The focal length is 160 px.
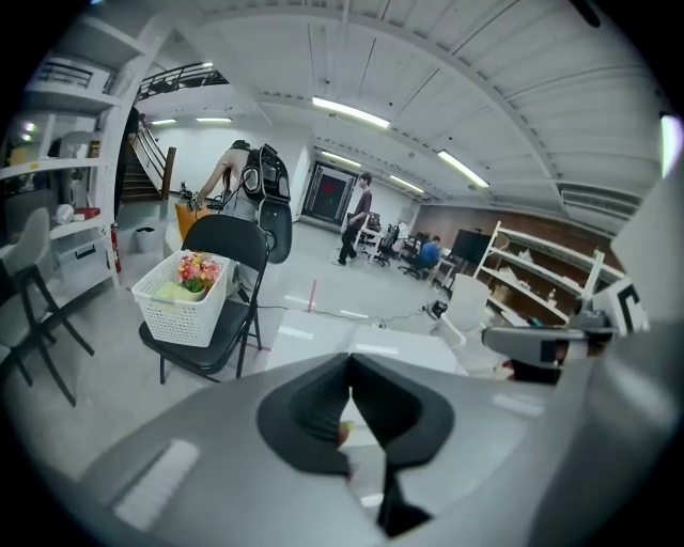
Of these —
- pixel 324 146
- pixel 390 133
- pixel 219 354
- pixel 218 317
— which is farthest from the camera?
pixel 324 146

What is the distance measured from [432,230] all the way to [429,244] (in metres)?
1.974

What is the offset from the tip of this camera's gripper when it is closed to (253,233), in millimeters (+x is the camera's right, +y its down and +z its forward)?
(-421, -230, 537)

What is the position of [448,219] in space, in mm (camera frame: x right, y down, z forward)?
(3417, -1815, 4786)

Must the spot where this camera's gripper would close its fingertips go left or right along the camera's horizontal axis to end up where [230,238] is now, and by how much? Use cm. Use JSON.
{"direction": "left", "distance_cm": 53.2}

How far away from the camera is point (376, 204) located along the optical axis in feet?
18.982

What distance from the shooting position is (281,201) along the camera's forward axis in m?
1.083

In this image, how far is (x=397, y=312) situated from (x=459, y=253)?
2.925m

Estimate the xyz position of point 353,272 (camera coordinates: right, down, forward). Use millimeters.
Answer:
(112, -3, 2912)

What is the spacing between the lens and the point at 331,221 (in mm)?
6025

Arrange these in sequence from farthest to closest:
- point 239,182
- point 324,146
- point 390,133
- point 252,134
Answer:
point 324,146 → point 252,134 → point 390,133 → point 239,182

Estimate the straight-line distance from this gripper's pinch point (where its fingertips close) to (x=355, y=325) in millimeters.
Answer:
756

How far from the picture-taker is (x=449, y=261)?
13.466ft

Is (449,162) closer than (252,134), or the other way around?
(449,162)

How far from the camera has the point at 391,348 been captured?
2.444 ft

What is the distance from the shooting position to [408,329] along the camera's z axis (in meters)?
1.753

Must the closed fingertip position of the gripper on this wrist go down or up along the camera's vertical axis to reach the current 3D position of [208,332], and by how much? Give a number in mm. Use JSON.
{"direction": "down", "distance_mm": 152}

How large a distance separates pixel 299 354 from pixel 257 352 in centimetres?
57.6

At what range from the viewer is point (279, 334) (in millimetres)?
602

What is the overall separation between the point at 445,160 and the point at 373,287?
3.128 metres

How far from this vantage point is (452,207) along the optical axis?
469.0 cm

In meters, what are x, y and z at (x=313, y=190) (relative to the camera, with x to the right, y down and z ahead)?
(-1.234, -3.056, 5.520)

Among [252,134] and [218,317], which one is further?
[252,134]

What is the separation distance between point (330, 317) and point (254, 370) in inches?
33.28

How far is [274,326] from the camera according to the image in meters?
1.174

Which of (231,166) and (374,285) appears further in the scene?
(374,285)

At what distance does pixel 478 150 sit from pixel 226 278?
375.3cm
